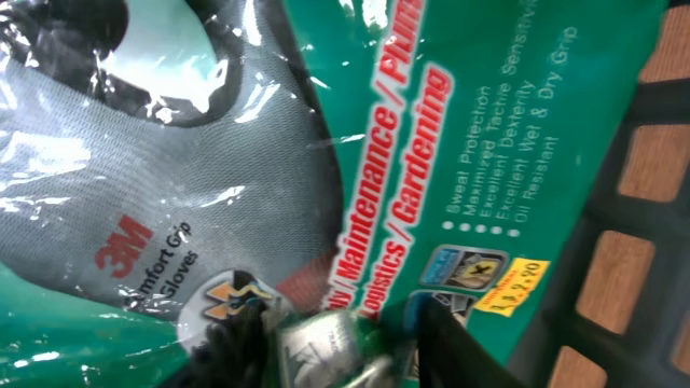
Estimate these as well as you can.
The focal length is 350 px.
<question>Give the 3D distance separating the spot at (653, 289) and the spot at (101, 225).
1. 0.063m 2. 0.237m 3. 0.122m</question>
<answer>3.</answer>
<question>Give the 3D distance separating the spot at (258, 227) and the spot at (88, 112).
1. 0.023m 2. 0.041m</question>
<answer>2.</answer>
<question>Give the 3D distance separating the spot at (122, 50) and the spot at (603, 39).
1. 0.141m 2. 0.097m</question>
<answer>2.</answer>
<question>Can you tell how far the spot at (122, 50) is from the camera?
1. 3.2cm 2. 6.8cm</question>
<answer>2.</answer>
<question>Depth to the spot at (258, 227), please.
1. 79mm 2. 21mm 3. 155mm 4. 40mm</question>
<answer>1.</answer>
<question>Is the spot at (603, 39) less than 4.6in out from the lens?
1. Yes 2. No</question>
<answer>1.</answer>
